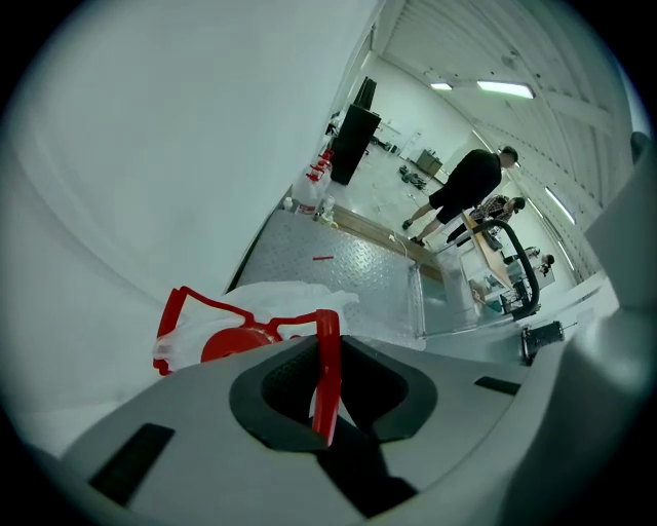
### Tell me whether the spot at pixel (435, 140) is closer to the camera than the spot at pixel (353, 187).
A) No
B) Yes
A

### So how far is the spot at pixel (196, 173) from the spot at pixel (356, 251)?
A) 0.85 m
B) 1.55 m
A

### camera to the spot at pixel (394, 143) longer than camera to the spot at pixel (381, 182)?
A) No
B) Yes
B

### Am I right that the spot at pixel (196, 173) is closer to the camera than the spot at pixel (356, 251), or not?
A) Yes
B) No
A

